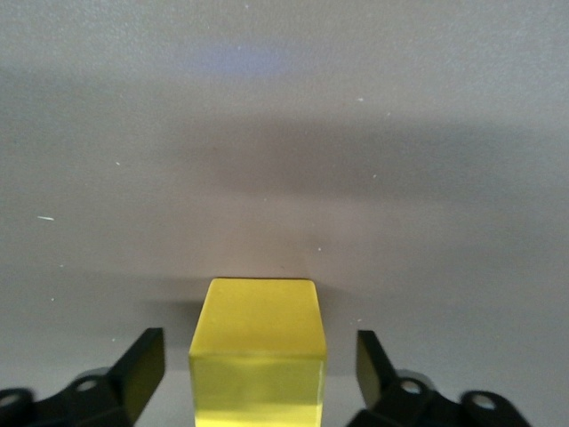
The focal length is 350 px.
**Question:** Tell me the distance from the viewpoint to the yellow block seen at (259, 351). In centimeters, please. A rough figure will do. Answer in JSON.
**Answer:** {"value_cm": 12}

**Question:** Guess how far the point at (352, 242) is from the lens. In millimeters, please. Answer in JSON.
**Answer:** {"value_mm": 161}

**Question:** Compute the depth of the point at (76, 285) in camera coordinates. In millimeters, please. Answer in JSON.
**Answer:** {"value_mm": 165}

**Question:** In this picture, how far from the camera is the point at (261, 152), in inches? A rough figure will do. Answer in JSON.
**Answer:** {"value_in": 6}

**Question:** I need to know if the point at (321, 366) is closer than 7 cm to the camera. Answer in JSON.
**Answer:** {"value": false}

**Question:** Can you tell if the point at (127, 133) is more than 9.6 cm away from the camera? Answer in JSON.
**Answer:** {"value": true}

